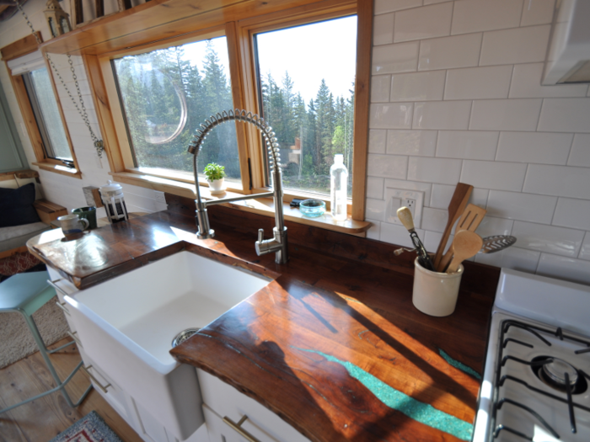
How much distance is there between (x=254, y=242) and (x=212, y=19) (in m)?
0.95

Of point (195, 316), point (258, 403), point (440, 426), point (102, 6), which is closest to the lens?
point (440, 426)

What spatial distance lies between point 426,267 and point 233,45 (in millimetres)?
1182

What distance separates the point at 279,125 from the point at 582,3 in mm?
1112

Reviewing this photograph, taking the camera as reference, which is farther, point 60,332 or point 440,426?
point 60,332

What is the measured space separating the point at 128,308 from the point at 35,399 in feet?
3.28

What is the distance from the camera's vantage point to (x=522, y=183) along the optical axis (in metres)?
0.83

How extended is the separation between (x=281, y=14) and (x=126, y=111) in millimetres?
1484

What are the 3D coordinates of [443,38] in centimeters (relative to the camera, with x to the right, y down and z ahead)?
(40, -49, 83)

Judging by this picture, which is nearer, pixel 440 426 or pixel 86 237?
pixel 440 426

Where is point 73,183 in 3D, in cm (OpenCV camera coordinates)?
(-202, -34, 282)

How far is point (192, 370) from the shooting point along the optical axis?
819 millimetres

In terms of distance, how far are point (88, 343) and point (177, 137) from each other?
122 centimetres

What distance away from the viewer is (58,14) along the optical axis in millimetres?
1733

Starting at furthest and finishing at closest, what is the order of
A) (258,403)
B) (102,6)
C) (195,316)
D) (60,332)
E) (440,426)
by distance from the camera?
(60,332) → (102,6) → (195,316) → (258,403) → (440,426)

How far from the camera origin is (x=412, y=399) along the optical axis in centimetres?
61

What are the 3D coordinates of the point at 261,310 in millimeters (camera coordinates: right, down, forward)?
(-98, 262, 907)

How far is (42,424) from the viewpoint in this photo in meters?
1.52

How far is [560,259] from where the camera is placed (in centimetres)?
84

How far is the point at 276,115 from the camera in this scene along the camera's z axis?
55.3 inches

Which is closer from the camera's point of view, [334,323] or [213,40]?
[334,323]

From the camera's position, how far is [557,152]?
0.77m

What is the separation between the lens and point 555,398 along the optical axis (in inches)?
23.2
